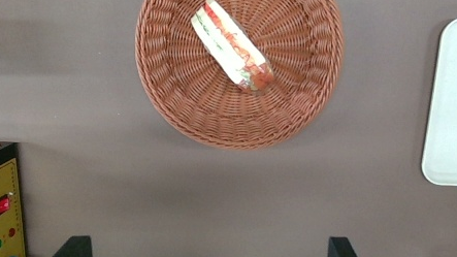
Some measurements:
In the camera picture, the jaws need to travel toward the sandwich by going up.
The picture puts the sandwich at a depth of 51.5 cm.
